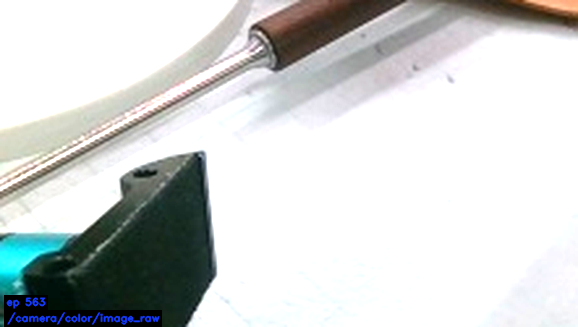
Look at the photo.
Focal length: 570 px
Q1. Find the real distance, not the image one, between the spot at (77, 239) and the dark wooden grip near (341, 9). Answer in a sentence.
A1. I get 139 millimeters.

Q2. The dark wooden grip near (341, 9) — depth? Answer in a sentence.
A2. It's about 193 millimeters away.

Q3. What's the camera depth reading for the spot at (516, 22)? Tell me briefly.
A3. Close to 232 millimeters.

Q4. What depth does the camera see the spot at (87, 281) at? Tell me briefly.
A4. Somewhere near 70 millimeters.

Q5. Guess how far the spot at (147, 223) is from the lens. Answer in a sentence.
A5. The spot at (147, 223) sits about 84 millimeters away.

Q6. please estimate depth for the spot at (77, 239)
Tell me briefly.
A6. 77 millimeters, roughly.

